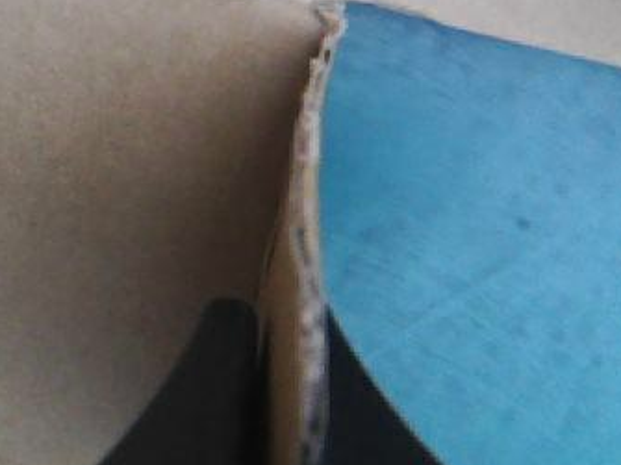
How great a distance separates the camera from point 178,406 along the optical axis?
0.303 feet

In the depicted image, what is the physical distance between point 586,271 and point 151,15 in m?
0.097

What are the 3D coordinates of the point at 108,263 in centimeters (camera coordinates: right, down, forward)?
(-3.6, 0.6, 16.5)

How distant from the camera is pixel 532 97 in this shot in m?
0.171

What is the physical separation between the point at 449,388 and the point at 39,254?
3.29 inches

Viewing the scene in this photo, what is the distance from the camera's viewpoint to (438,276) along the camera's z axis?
18.0 centimetres

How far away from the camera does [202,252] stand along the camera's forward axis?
0.167 metres

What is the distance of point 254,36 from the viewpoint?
156 mm

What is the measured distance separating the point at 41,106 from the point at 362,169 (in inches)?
2.33

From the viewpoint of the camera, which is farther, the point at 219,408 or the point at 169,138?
the point at 169,138

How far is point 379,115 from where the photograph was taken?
16.8 centimetres

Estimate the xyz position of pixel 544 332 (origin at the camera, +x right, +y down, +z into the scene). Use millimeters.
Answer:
(45, 19, 186)

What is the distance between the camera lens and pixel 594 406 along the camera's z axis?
7.59 inches

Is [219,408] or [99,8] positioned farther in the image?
[99,8]

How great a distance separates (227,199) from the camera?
6.48 inches

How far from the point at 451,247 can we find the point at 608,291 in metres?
0.033

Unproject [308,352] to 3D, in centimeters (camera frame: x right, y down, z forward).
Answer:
(0.0, 1.2, 9.3)

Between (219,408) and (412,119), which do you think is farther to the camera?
(412,119)

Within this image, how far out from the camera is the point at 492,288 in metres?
0.182

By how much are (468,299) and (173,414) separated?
0.101 meters

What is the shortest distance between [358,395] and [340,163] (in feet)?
0.260
